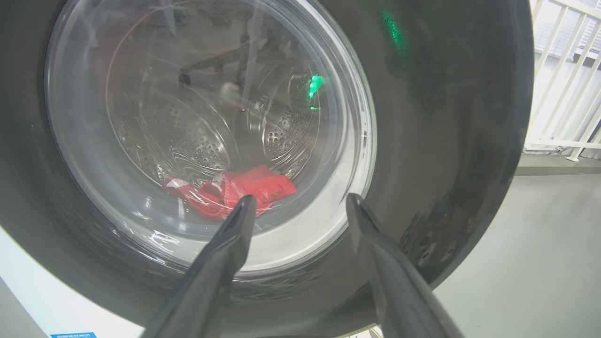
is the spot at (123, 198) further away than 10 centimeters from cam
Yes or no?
Yes.
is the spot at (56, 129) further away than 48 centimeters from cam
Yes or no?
No.
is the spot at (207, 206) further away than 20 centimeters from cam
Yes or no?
Yes.
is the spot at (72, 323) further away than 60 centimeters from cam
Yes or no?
No.
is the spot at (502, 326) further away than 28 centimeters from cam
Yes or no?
Yes.
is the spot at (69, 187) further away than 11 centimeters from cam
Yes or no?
Yes.
